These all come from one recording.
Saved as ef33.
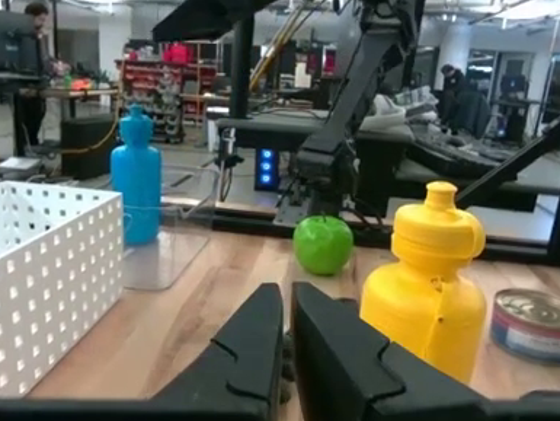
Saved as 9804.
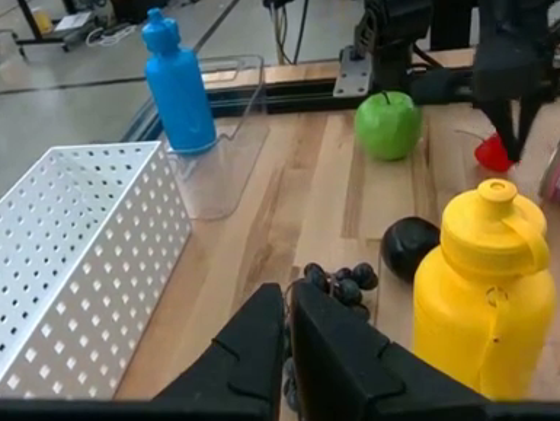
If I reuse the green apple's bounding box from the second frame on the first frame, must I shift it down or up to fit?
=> down
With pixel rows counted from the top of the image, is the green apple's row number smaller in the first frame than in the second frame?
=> no
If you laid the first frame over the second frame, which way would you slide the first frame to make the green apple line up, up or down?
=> up
